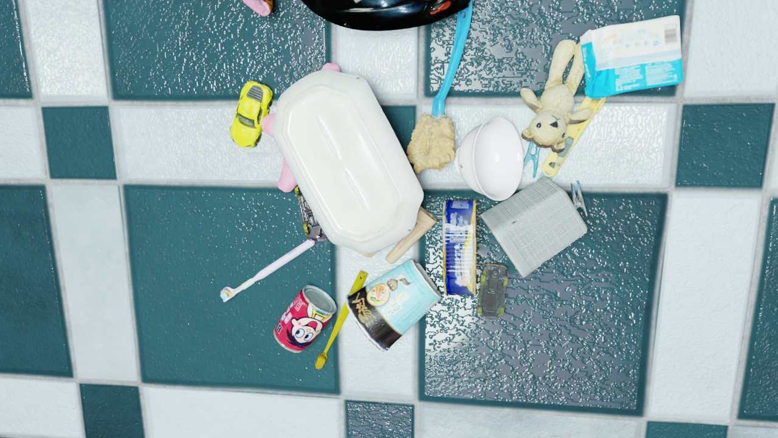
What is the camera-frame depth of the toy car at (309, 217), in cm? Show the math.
Opposite edges: (294, 188), (323, 241)
True span across the line of sight ≈ 9.4 cm
Apparent span = √((323 - 294)² + (241 - 188)²) = 60 px
Focal length ≈ 560 px
Depth = focal length · true span / apparent span = 560 · 9.4 / 60 = 87.7 cm
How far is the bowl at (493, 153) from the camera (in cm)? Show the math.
Opposite edges: (496, 116), (496, 201)
True span across the line of sight ≈ 12.2 cm
Apparent span = 201 - 116 = 85 px
Depth = focal length · true span / apparent span = 560 · 12.2 / 85 = 80.4 cm
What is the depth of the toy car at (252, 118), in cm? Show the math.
Opposite edges: (260, 83), (242, 147)
True span across the line of sight ≈ 10.3 cm
Apparent span = √((260 - 242)² + (147 - 83)²) = 66 px
Depth = focal length · true span / apparent span = 560 · 10.3 / 66 = 87.4 cm
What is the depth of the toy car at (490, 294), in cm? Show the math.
Opposite edges: (495, 264), (489, 319)
True span across the line of sight ≈ 8.8 cm
Apparent span = √((495 - 489)² + (319 - 264)²) = 55 px
Depth = focal length · true span / apparent span = 560 · 8.8 / 55 = 89.6 cm
